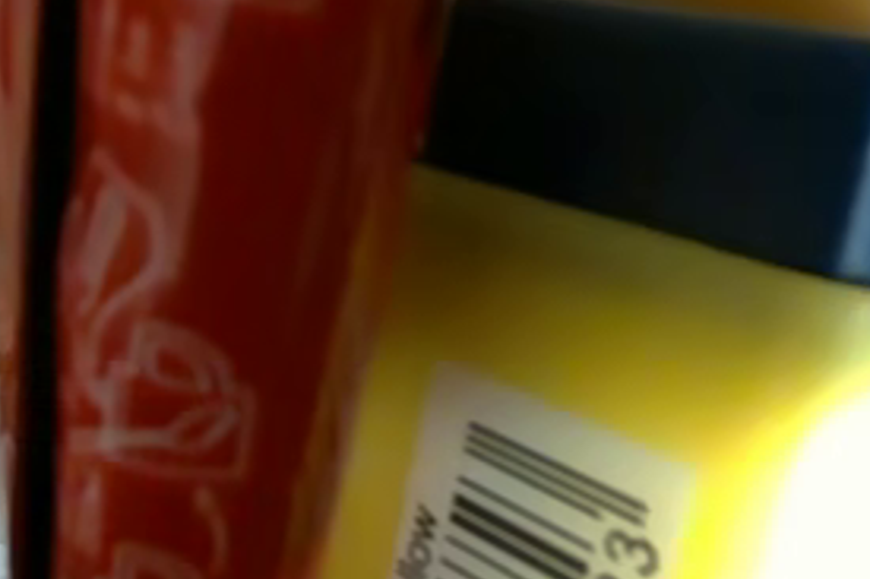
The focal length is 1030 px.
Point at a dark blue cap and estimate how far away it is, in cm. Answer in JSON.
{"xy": [707, 128], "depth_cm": 5.2}
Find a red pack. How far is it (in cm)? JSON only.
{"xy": [248, 128], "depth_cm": 4.6}
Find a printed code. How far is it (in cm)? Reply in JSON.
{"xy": [517, 555], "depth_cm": 5.6}
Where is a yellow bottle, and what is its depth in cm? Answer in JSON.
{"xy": [596, 507], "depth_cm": 5.4}
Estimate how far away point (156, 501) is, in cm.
5.1
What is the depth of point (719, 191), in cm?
5.2
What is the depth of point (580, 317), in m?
0.055
